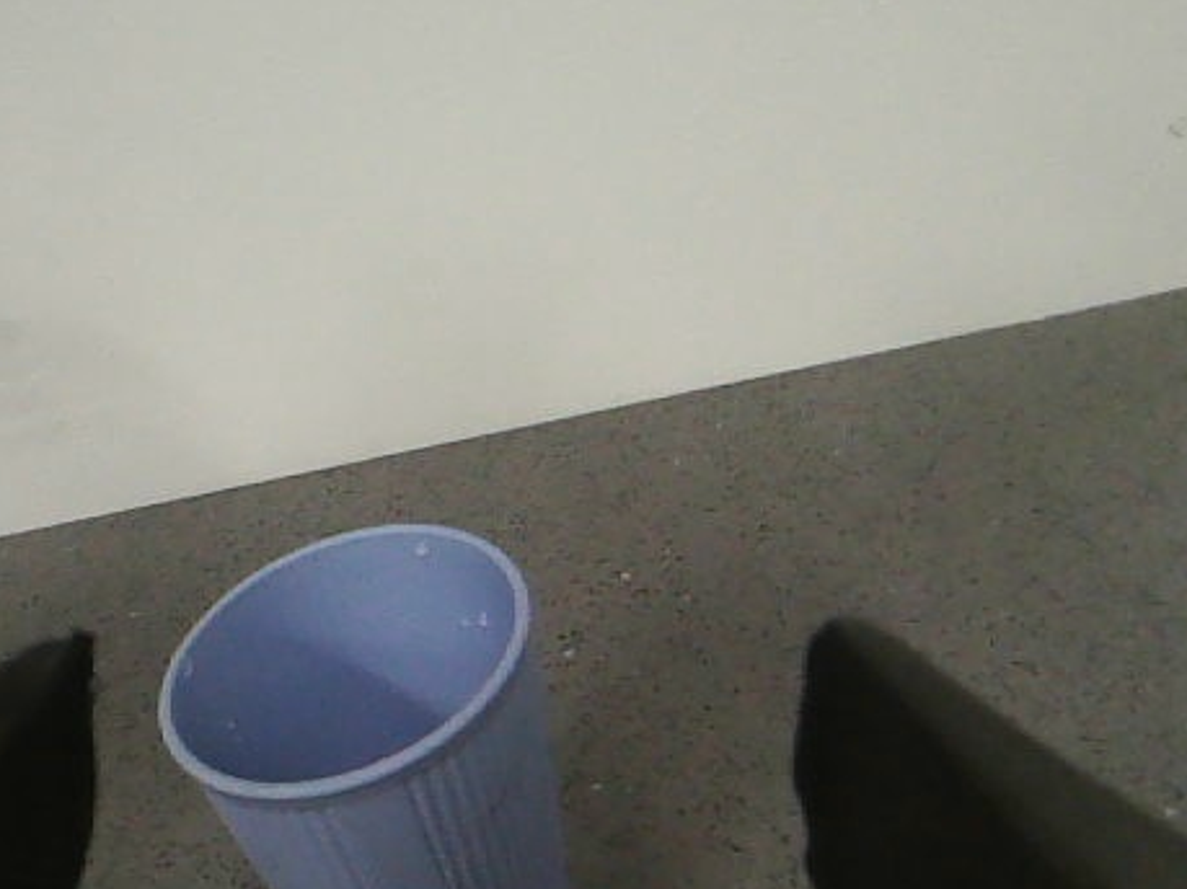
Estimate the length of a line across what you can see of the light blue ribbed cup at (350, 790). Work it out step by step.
Actual span ≈ 7.2 cm
Opposite edges: (218, 810), (548, 761)
Span in pixels = √((548 − 218)² + (810 − 761)²) = 334 px
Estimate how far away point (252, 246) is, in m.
0.52
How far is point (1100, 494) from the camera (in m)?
0.44
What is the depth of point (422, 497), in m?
0.53
